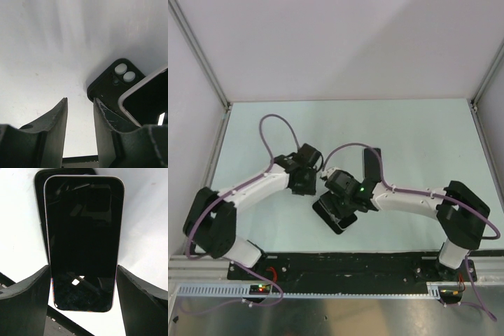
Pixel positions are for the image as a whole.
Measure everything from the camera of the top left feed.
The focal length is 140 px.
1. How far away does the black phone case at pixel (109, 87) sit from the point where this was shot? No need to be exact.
Approximately 0.19 metres.
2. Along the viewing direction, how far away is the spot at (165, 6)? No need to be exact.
Approximately 0.15 metres.
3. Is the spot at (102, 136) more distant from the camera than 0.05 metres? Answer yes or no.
Yes.
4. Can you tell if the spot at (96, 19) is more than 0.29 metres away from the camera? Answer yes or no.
No.
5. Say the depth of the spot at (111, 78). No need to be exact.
Approximately 0.19 metres.
